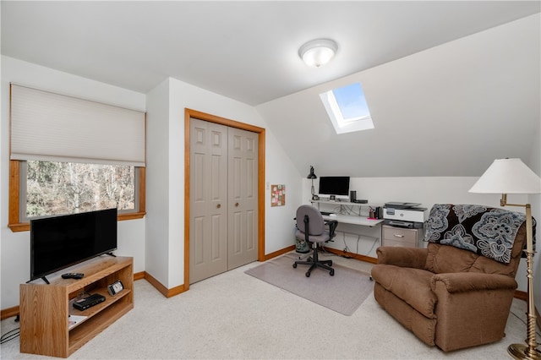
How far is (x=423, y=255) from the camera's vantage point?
246 cm

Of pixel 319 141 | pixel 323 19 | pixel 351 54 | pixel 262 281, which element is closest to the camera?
pixel 323 19

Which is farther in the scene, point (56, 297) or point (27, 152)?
point (27, 152)

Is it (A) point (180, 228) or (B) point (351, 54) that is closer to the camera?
(B) point (351, 54)

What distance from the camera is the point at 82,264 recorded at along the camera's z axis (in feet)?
7.33

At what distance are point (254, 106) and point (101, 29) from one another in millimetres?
2126

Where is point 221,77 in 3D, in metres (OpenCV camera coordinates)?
(-0.57, -1.17, 2.62)

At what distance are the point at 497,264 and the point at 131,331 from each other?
3212 millimetres

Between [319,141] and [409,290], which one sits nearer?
[409,290]

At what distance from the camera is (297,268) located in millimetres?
3461

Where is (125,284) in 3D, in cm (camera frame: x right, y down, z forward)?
(-153, 110, 243)

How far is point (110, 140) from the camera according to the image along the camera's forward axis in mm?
2805

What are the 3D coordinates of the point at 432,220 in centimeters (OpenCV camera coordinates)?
(178, 44, 253)

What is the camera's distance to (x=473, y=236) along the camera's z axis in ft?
7.06

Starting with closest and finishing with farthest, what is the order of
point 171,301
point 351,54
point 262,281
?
point 351,54, point 171,301, point 262,281

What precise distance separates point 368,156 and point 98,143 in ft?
11.7

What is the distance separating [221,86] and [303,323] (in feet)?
9.11

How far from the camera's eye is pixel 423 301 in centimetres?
181

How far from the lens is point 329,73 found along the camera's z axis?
2.53 metres

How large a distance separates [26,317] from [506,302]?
3748 mm

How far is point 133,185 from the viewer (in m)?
3.08

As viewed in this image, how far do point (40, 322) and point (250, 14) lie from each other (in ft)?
9.13

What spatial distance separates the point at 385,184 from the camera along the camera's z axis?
3656 millimetres
